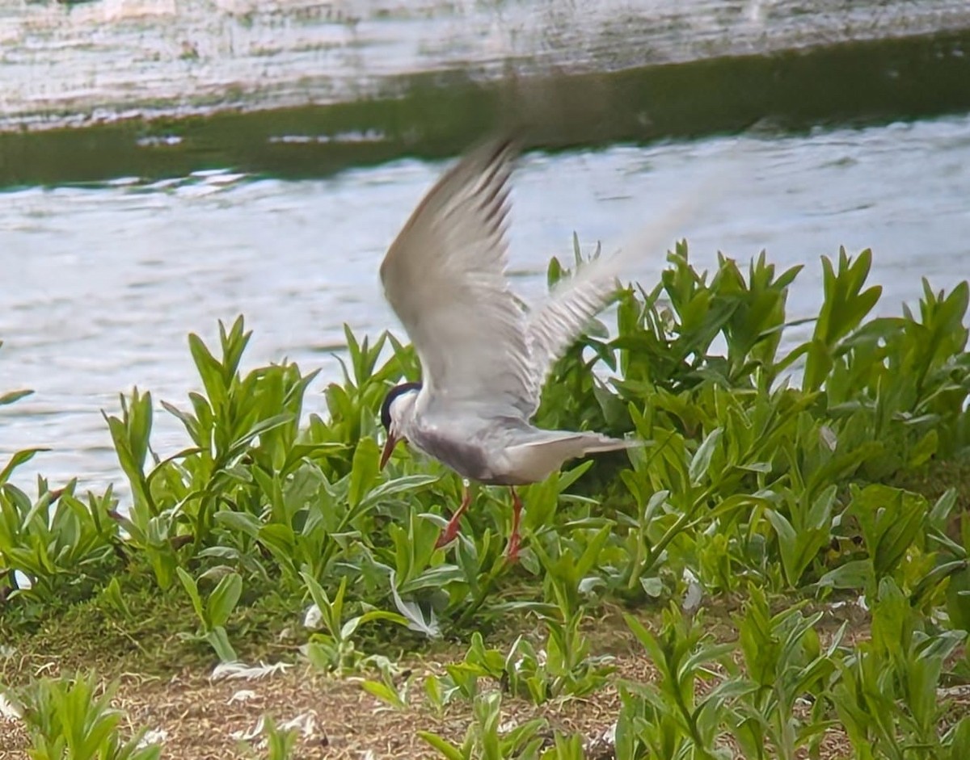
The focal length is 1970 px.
distance the bird seen at (x=484, y=338) and the green leafy plant seen at (x=214, y=610)
0.37m
Tell me how far into the scene the bird seen at (x=484, y=338) sits, measured from the camera.
1.61m
What depth does the camera see the spot at pixel (x=838, y=79) at?
2.10m
is the spot at pixel (x=102, y=564) closer than 5m to the camera
Write 1 for yes and 0 for no.
1
From this vantage point, how far off is the green leafy plant seen at (x=214, y=610)?
1.75m
